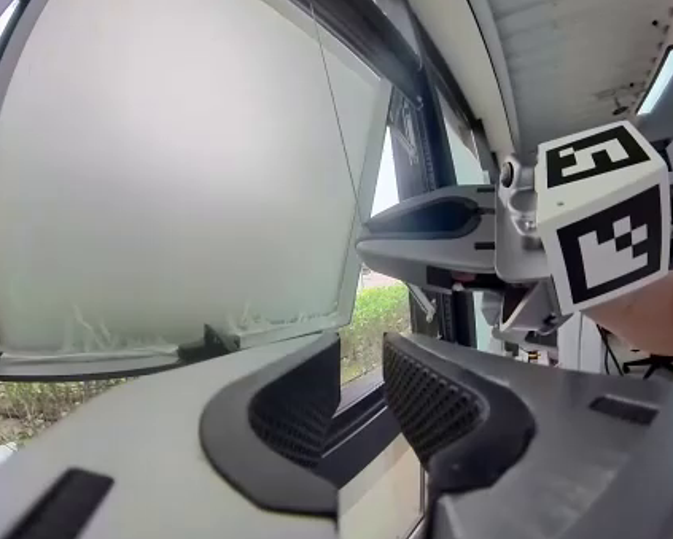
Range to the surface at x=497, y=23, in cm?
89.3
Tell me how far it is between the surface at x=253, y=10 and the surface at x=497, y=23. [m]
1.844
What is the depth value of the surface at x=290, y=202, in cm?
52.1
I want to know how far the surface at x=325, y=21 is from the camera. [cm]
36.9
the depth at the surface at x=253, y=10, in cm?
29.2
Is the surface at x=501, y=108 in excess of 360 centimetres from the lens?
No
